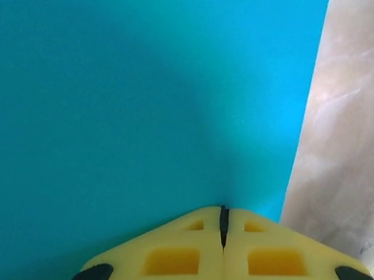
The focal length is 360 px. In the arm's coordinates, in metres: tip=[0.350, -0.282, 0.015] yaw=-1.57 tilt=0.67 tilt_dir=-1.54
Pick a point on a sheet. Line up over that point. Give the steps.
Sheet: pixel (109, 57)
Where the gripper would land: (220, 224)
Gap right in the image: about -0.024 m
Gap up in the image: about 0.052 m
Image right, in the arm's axes = (cos(yaw), sin(yaw)) = (cos(-1.57), sin(-1.57)) = (0.001, -1.000)
Image up, in the arm's axes = (-sin(yaw), cos(yaw)) = (1.000, 0.001)
Move = gap right * image right + gap up * image up = -0.024 * (0.001, -1.000) + 0.052 * (1.000, 0.001) = (0.052, 0.024) m
Goal = tip + move = (0.350, -0.282) + (0.052, 0.024) = (0.402, -0.258) m
Distance to move = sqrt(0.052^2 + 0.024^2) = 0.057 m
Lined up already (within 0.02 m)? 0.057 >= 0.02, so no
